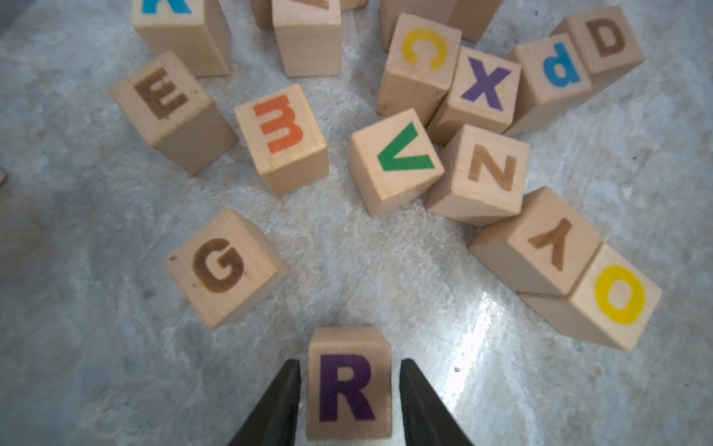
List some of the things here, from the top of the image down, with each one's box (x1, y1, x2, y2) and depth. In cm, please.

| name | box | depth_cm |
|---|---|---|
| wooden letter block | [132, 0, 231, 77] | 11.0 |
| wooden letter block | [273, 0, 342, 77] | 11.3 |
| wooden letter block | [553, 6, 645, 96] | 11.6 |
| wooden letter block | [376, 13, 461, 125] | 10.8 |
| wooden letter block | [505, 33, 593, 136] | 11.2 |
| wooden letter block | [428, 47, 521, 145] | 10.9 |
| wooden letter block | [109, 51, 237, 175] | 10.0 |
| wooden letter block | [235, 84, 329, 197] | 9.9 |
| wooden letter block | [349, 109, 444, 217] | 10.0 |
| wooden letter block | [426, 125, 530, 226] | 10.1 |
| wooden letter block | [470, 187, 602, 296] | 9.8 |
| wooden letter block | [164, 210, 290, 329] | 9.1 |
| wooden letter block | [520, 243, 662, 351] | 9.7 |
| wooden letter block | [306, 327, 393, 440] | 8.7 |

